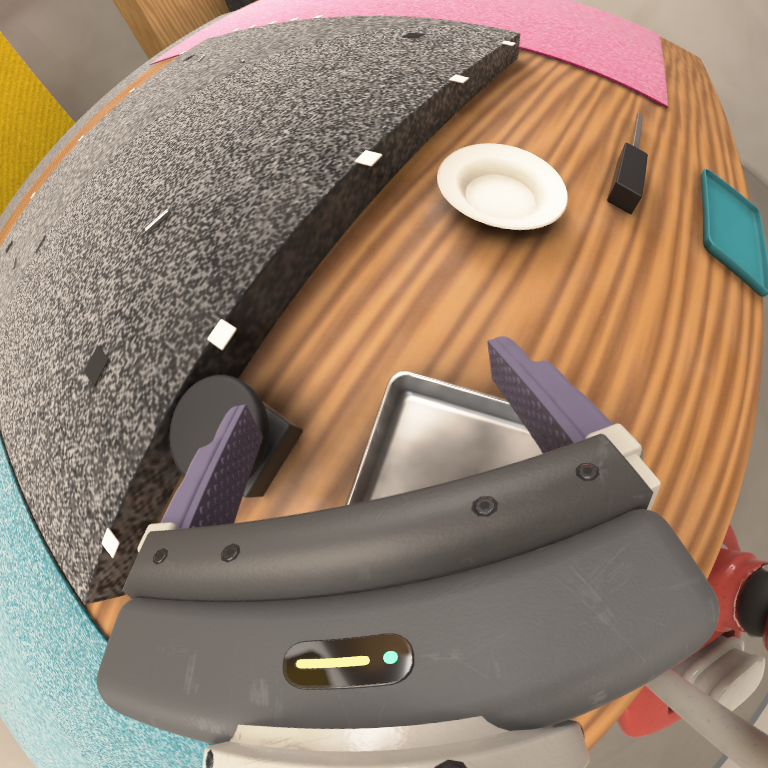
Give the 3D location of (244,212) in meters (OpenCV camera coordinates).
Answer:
(-0.107, -0.132, 0.230)

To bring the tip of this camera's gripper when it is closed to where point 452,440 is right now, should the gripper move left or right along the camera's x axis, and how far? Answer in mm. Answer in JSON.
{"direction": "right", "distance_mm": 50}

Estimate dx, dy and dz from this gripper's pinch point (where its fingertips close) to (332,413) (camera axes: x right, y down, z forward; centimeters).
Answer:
(-2.7, 1.6, 7.7)

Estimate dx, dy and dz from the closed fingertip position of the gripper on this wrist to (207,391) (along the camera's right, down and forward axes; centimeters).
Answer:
(-9.6, 0.1, 3.3)

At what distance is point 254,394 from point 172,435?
2.39 inches

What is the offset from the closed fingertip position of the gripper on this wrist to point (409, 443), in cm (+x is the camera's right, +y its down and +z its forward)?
(2.3, 3.4, 6.2)

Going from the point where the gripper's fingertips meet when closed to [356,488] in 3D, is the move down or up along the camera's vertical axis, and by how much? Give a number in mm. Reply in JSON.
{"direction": "down", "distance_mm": 53}

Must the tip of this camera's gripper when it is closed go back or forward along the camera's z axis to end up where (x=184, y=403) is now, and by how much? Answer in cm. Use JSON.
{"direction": "forward", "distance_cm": 3.3}

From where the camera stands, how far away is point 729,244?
0.219 metres

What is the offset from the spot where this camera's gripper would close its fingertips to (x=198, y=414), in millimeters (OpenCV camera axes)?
(-101, 14, 30)

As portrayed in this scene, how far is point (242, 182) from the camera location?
0.243 metres

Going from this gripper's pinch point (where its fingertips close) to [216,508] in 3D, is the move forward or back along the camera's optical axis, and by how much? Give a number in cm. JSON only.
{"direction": "back", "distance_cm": 4.8}

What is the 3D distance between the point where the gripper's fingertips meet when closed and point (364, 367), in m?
0.084

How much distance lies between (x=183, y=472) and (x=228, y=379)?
61mm

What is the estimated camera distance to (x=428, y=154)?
11.36 inches

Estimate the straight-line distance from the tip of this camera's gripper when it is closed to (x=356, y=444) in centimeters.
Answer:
7.9

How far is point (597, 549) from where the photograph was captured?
0.041 meters

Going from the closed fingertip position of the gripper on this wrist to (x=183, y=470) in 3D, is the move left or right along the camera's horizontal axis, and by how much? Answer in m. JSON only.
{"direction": "left", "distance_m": 0.109}

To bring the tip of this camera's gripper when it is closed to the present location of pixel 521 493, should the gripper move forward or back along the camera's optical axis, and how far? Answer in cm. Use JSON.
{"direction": "back", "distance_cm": 9.6}

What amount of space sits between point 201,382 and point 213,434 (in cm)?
3.4
